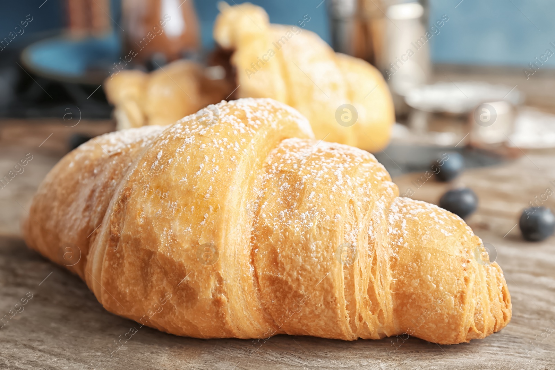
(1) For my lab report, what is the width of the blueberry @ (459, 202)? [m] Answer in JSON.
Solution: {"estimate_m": 0.015}
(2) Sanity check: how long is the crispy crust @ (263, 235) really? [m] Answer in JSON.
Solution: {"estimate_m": 0.147}
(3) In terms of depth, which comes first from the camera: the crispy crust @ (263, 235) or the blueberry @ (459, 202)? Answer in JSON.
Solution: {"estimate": "crispy crust"}
